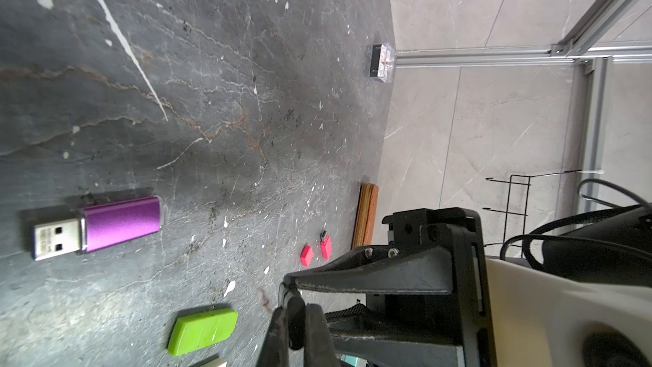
(1) Wider than 4cm? I mean the usb drive.
Solution: Nope.
(2) Could you estimate how far the usb drive is from the camera?
Solution: Approximately 10.5cm.
